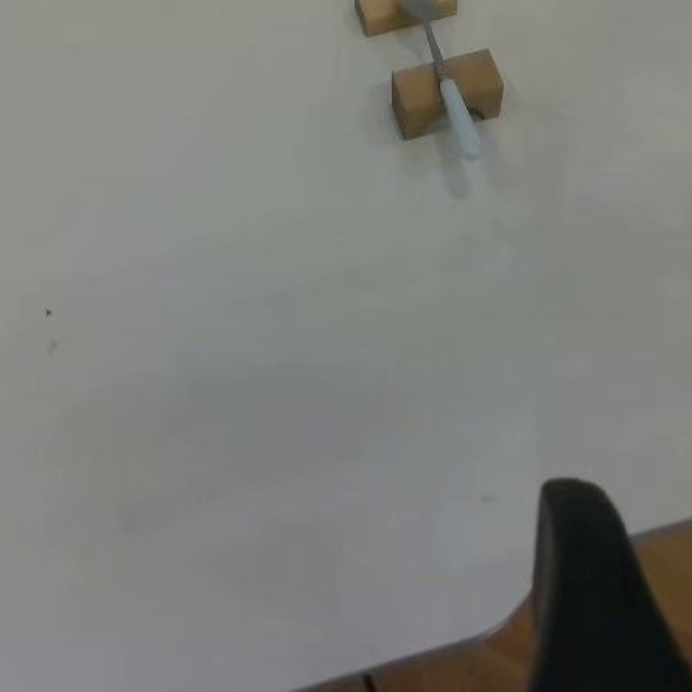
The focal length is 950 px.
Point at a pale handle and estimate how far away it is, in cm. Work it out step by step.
Location: (467, 132)
Edges: (444, 79), (475, 156)
Span in the image = √((475 - 444)² + (156 - 79)²) = 83 px
Physical span ≈ 4.9 cm
Distance = focal length · physical span / span in the image = 950 · 4.9 / 83 = 56.1 cm
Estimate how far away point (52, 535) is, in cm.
47.9
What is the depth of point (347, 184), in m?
0.567
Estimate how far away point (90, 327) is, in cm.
53.1
